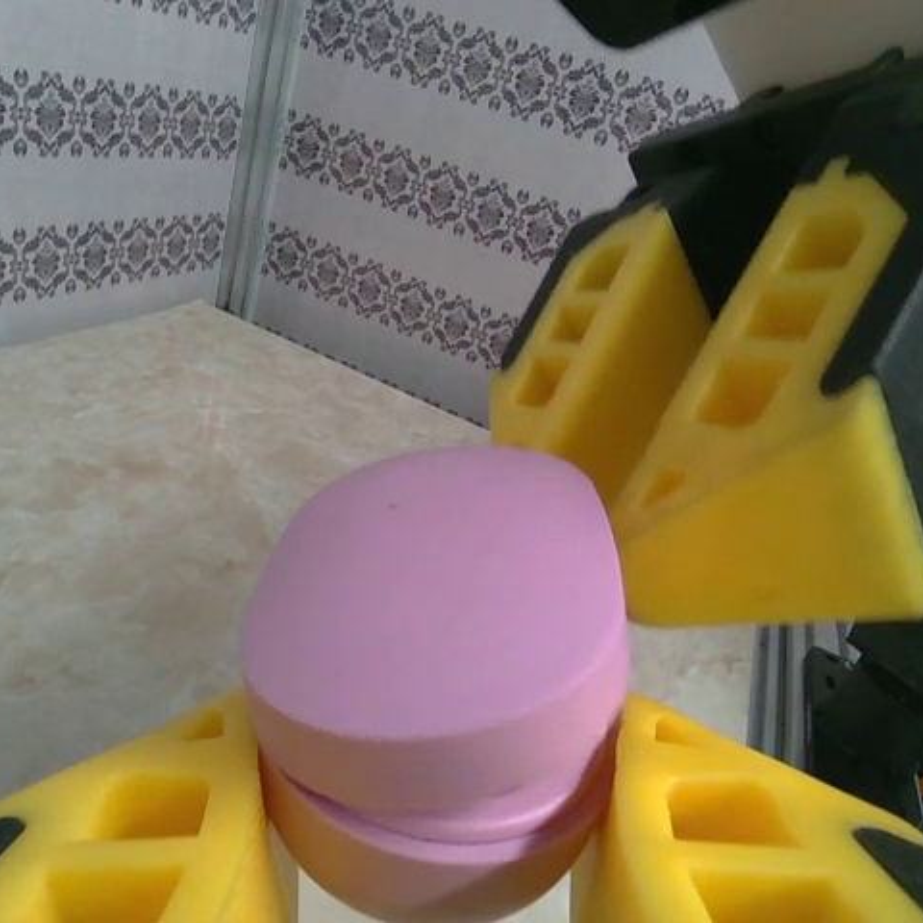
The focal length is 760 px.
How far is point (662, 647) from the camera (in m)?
0.574
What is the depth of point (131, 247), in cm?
80.9
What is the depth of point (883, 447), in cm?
8.3
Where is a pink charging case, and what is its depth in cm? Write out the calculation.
Position in the image: (435, 652)
Edge pixels: (247, 685), (625, 685)
Apparent span = 625 - 247 = 378 px
Physical span ~ 3.5 cm
Depth = focal length * physical span / apparent span = 760 * 3.5 / 378 = 7.0 cm
